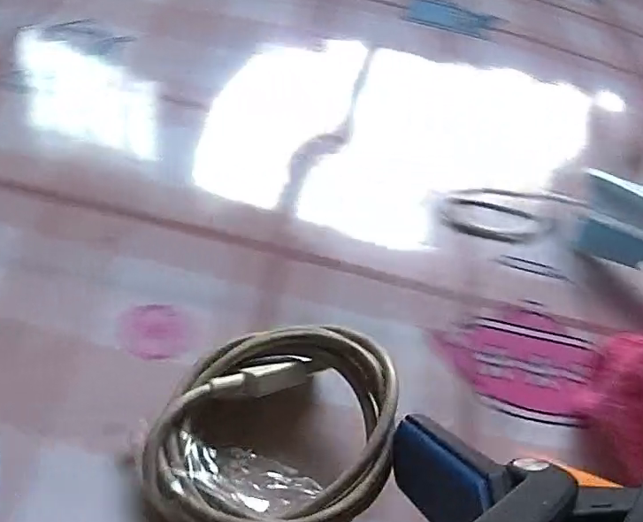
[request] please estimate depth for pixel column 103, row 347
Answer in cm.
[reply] 18.0 cm
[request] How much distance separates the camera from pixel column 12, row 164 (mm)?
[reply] 219 mm
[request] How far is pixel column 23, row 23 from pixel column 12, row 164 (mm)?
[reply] 102 mm
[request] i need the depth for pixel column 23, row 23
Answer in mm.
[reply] 278 mm
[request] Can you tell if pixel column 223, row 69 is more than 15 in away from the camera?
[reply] no
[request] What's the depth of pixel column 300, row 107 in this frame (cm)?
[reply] 27.1 cm
